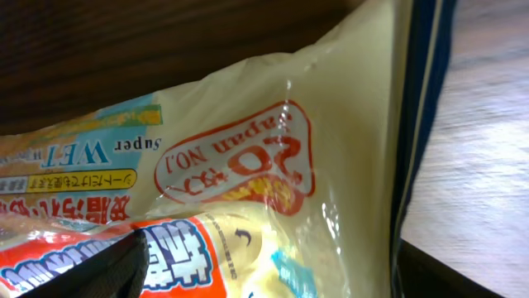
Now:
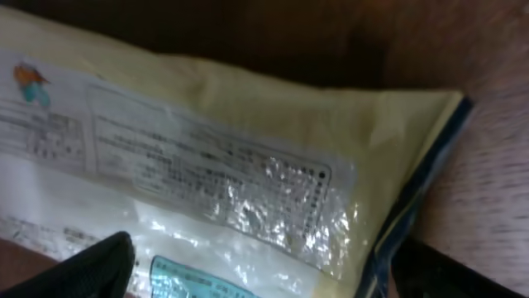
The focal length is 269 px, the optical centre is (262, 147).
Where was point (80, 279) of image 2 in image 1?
on the gripper
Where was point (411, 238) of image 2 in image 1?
on the gripper
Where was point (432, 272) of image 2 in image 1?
on the gripper
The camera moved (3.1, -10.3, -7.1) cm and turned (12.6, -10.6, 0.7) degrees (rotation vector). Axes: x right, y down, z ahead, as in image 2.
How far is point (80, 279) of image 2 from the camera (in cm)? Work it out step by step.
Same point in image 1: it moves with the camera, so can't triangulate
Depth by eye ≈ 6.8 cm
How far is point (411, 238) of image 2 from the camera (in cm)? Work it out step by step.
Same point in image 1: it moves with the camera, so can't triangulate
Depth by eye ≈ 8.7 cm
